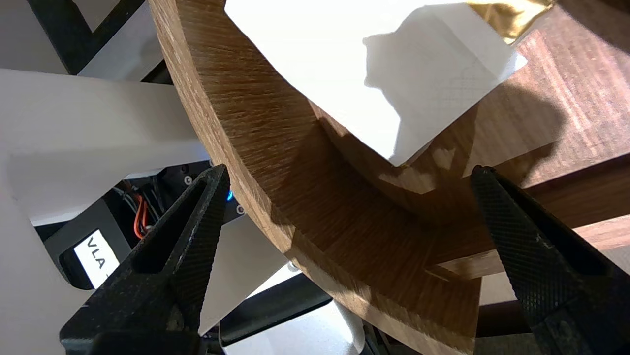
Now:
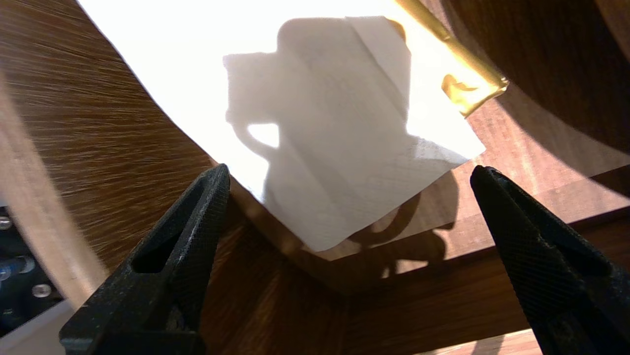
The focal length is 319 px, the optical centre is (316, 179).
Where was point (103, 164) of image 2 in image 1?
[249, 121]
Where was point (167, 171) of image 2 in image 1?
[287, 126]
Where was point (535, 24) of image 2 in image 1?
out of view
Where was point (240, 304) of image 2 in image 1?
[346, 218]
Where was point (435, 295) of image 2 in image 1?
hidden
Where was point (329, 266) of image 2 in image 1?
[420, 198]
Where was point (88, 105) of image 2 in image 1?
[236, 82]
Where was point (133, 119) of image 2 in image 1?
[262, 91]
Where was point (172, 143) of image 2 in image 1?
[289, 107]
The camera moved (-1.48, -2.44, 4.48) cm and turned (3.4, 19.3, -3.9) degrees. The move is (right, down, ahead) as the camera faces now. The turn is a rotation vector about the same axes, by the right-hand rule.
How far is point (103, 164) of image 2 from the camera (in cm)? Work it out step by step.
Match in image 1: (249, 121)
Lens distortion: small
Corrected for the turn = (249, 121) rotated by (-3.4, -19.3, 3.9) degrees = (129, 125)
Disparity in y = 125 - 164 = -39 px
Pixels from centre = 125 - 179 = -54 px
Depth = (focal length × move down - pixels from centre × move ahead) / disparity = (319 × (-2.44) - (-54) × 4.48) / (-39) = (-778.36 - (-241.92)) / (-39) = -536.44 / (-39) = 13.8 cm
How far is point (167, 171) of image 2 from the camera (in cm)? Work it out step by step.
Match in image 1: (287, 126)
Lens distortion: small
Corrected for the turn = (287, 126) rotated by (-3.4, -19.3, 3.9) degrees = (175, 136)
Disparity in y = 136 - 171 = -35 px
Pixels from centre = 136 - 179 = -43 px
Depth = (focal length × move down - pixels from centre × move ahead) / disparity = (319 × (-2.44) - (-43) × 4.48) / (-35) = (-778.36 - (-192.64)) / (-35) = -585.72 / (-35) = 16.7 cm
